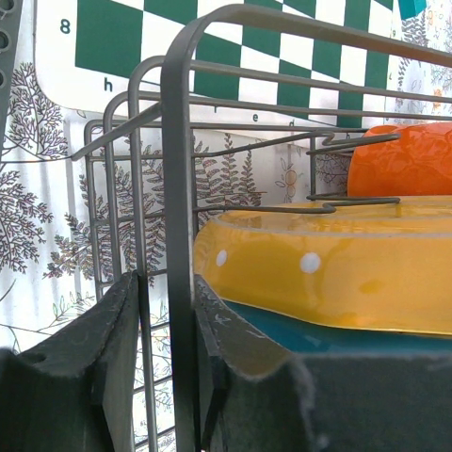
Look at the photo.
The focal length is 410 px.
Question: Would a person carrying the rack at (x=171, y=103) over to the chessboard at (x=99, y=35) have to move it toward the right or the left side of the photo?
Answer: left

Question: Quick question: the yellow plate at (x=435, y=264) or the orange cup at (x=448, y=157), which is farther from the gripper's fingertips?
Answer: orange cup

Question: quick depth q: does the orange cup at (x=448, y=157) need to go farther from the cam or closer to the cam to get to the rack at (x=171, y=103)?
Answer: closer

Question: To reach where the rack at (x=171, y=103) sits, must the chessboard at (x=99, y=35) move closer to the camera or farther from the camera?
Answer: closer

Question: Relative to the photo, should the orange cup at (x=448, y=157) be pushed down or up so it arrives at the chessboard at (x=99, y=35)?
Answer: up

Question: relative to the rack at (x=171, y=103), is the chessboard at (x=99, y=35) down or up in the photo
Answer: up

